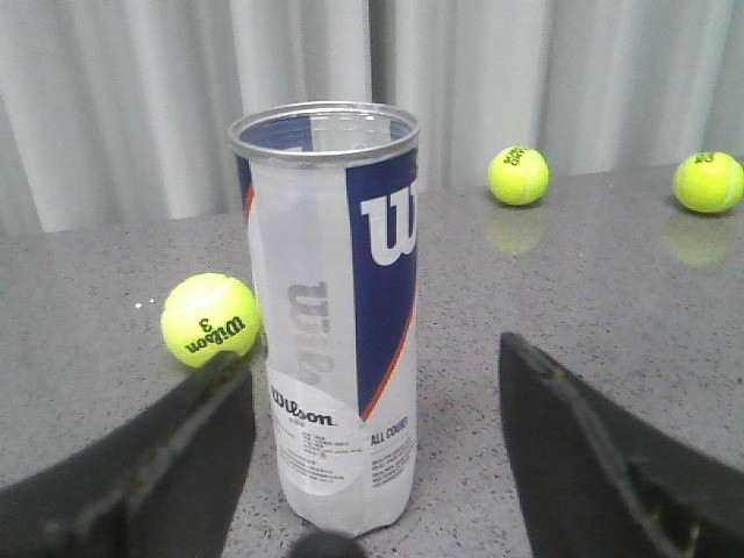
Prompt: Once the picture is given a quarter turn to the right, is the can at pixel (327, 169) positioned lower or higher than the tennis ball at pixel (517, 171)?
a) lower
b) higher
Response: b

Prompt: If the robot finishes with the can at pixel (327, 169) and moves on to the tennis ball at pixel (517, 171), is its sideways motion in the image to the left or right?
a) left
b) right
Response: b

